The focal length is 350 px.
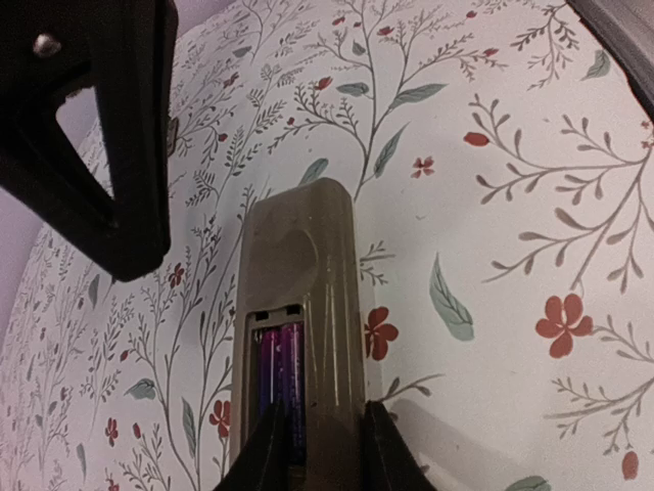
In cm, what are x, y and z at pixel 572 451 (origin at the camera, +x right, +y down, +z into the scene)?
(6.9, 5.9, 6.8)

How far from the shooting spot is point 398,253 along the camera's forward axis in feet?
0.41

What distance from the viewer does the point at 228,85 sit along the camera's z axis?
0.27 metres

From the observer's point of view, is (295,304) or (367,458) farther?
(295,304)

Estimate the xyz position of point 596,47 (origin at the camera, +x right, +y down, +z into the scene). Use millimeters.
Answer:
(131, -93, 115)

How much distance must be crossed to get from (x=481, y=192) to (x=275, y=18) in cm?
29.7

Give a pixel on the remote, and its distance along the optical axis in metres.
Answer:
[306,246], 0.121 metres

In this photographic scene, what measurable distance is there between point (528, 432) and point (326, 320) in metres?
0.07

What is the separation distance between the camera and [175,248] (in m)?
0.20

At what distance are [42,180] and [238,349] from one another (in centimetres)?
8.2

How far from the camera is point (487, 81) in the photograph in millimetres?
138

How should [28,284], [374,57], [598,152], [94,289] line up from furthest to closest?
[28,284]
[94,289]
[374,57]
[598,152]

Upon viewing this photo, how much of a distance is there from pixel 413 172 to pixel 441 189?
0.02 metres

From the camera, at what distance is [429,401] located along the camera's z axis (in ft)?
0.32

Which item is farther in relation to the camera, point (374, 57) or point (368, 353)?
point (374, 57)

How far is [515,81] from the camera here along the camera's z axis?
131 millimetres

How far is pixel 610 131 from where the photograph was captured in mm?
99

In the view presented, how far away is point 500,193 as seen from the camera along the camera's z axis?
114 millimetres

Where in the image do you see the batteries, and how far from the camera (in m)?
(281, 373), 0.103 m
